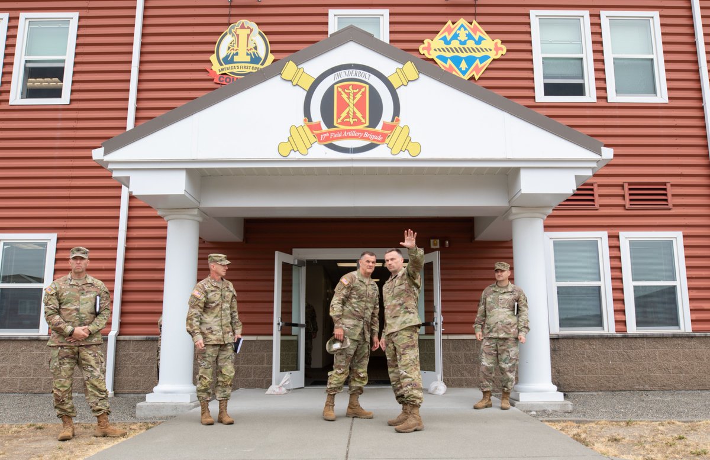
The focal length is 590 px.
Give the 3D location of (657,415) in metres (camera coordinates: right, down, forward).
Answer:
(3.59, 2.21, 6.95)

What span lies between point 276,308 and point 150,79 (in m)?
4.67

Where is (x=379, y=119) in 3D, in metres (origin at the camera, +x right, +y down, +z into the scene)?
(0.30, -1.33, 7.05)

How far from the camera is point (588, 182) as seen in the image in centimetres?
988

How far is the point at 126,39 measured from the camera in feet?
34.1

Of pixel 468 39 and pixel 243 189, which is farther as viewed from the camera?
pixel 468 39

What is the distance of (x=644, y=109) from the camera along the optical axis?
10.1 metres

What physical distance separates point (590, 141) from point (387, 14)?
493 cm

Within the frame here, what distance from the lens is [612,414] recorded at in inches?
275

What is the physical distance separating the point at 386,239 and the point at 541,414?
4016mm

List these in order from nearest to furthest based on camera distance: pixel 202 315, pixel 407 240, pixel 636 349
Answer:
1. pixel 407 240
2. pixel 202 315
3. pixel 636 349

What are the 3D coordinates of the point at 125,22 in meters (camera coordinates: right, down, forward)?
(-4.09, -3.70, 10.44)

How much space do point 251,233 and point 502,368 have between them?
15.7ft

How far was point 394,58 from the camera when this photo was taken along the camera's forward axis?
7.15m

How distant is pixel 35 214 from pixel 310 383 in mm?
5490

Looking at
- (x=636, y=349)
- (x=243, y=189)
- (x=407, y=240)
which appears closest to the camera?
(x=407, y=240)

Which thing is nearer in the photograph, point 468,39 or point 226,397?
point 226,397

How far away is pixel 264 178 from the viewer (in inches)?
296

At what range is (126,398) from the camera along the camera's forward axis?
29.7ft

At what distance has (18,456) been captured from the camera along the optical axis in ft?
16.8

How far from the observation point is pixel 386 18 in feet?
34.1

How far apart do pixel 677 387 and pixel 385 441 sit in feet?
20.4

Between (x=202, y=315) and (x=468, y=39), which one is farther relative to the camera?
(x=468, y=39)
